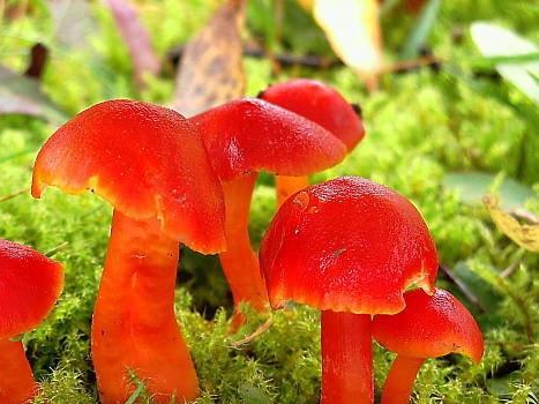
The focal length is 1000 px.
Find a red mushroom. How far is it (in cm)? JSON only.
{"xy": [141, 236], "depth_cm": 16.2}
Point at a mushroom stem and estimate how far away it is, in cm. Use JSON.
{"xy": [140, 319], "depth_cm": 16.8}
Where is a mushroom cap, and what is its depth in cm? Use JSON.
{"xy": [139, 169], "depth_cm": 14.8}
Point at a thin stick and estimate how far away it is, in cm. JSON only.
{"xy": [254, 334], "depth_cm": 17.8}
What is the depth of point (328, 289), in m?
0.148
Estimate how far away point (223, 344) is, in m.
0.182
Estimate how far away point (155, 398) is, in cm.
16.9
